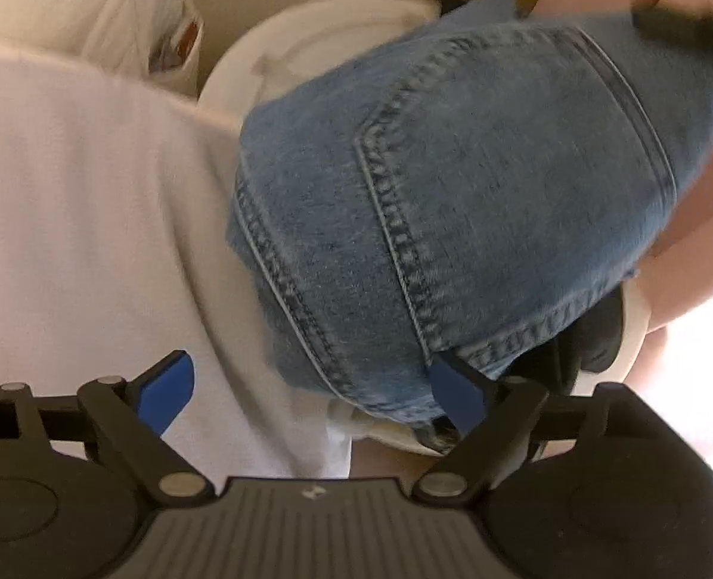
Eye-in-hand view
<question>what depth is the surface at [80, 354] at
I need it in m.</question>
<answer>0.203 meters</answer>
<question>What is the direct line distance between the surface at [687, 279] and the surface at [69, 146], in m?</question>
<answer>0.536 meters</answer>
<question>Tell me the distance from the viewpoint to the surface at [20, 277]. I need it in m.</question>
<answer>0.189 meters</answer>
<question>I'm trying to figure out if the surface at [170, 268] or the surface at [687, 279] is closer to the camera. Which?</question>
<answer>the surface at [170, 268]</answer>
